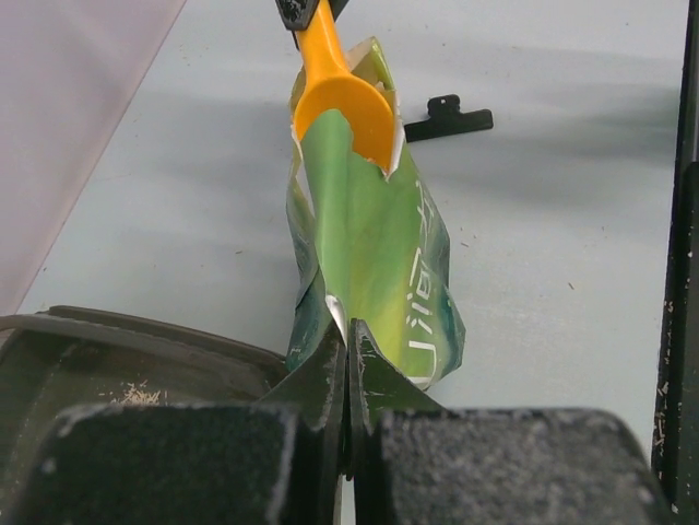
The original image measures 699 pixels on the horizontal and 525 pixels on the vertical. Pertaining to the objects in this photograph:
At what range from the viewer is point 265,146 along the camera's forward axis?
1.781 ft

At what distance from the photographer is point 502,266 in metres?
0.426

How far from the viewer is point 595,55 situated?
48.8 centimetres

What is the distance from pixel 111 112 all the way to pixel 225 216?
27.5 centimetres

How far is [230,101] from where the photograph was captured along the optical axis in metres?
0.585

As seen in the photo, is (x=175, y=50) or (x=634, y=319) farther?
(x=175, y=50)

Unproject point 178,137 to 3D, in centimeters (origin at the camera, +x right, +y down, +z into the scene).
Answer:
(-24.0, -17.6, 58.2)

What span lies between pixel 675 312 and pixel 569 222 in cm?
12.1

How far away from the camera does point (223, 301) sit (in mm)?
477

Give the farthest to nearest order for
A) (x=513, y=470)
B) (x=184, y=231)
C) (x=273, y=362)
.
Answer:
(x=184, y=231)
(x=273, y=362)
(x=513, y=470)

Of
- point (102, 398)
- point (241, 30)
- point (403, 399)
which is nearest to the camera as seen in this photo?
point (403, 399)

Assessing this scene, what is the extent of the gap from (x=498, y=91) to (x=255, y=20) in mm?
384

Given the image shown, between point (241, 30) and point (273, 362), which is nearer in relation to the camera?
point (273, 362)

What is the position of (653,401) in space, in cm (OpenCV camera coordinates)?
(25.4, 11.5, 35.8)

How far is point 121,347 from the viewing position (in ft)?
1.544

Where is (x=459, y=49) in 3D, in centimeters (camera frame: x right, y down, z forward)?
(13.3, -27.2, 53.4)

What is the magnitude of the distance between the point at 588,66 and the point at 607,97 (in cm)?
4.9

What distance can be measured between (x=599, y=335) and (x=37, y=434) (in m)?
0.576

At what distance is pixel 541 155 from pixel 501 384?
0.810 ft

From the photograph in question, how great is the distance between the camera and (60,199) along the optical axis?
0.566 meters

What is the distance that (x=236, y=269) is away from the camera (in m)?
0.487

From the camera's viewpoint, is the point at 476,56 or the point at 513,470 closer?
the point at 513,470

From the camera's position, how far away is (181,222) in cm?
52.8
